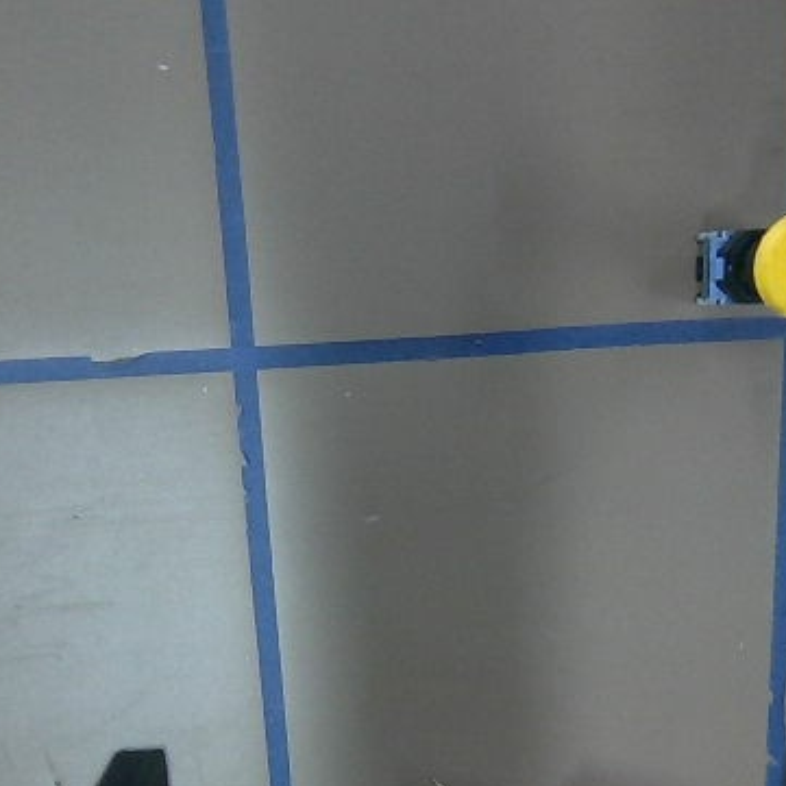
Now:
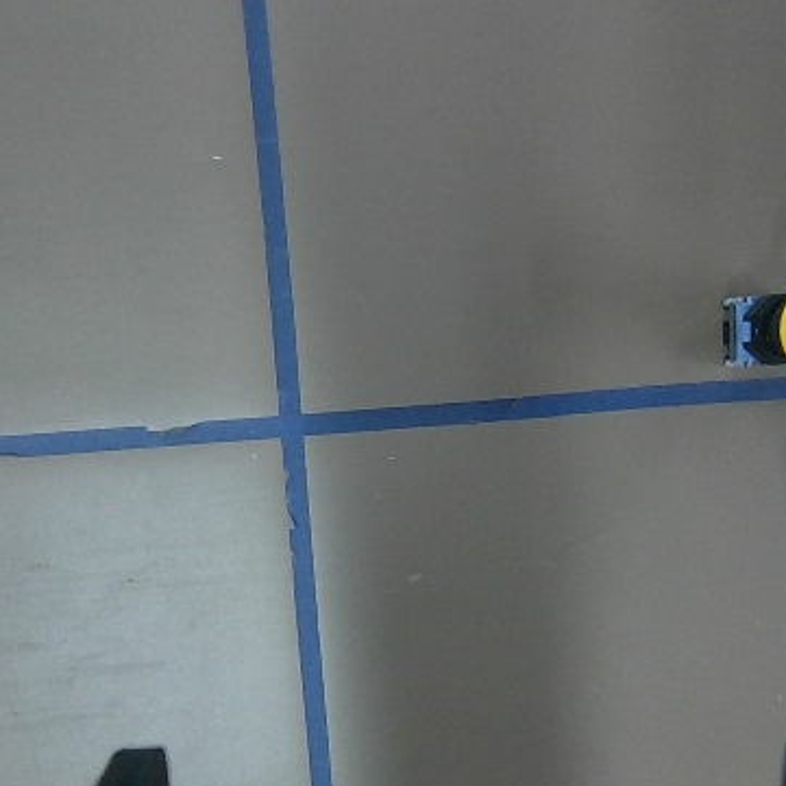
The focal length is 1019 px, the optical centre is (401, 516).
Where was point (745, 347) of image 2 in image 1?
[718, 285]
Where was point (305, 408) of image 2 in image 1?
[258, 340]
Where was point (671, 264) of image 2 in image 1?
[645, 195]
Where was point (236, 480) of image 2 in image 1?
[186, 414]
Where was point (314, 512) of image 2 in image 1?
[268, 450]
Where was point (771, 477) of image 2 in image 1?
[741, 421]
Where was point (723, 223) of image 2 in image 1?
[701, 152]
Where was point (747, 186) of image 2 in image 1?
[727, 112]
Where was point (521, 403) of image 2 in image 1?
[485, 339]
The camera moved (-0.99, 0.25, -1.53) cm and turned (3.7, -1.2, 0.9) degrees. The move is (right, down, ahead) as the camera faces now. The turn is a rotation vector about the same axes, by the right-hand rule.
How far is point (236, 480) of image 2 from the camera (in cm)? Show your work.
In image 1: (186, 414)
Lens distortion: small
Without the rotation = (186, 414) rotated by (-3.7, 1.2, -0.9) degrees = (208, 484)
Shift in x = 208 − 236 = -28 px
Pixels from centre = 208 − 401 = -193 px
Depth = (focal length × move right − pixels from centre × move ahead) ÷ shift = (1019 × (-0.99) − (-193) × (-1.53)) ÷ (-28) = (-1008.81 − 295.29) ÷ (-28) = -1304.1 ÷ (-28) = 46.6 cm
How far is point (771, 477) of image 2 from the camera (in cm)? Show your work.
In image 1: (741, 421)
Lens distortion: small
Without the rotation = (741, 421) rotated by (-3.7, 1.2, -0.9) degrees = (762, 481)
Shift in x = 762 − 771 = -9 px, too small to triangulate
Depth ≈ 46.5 cm
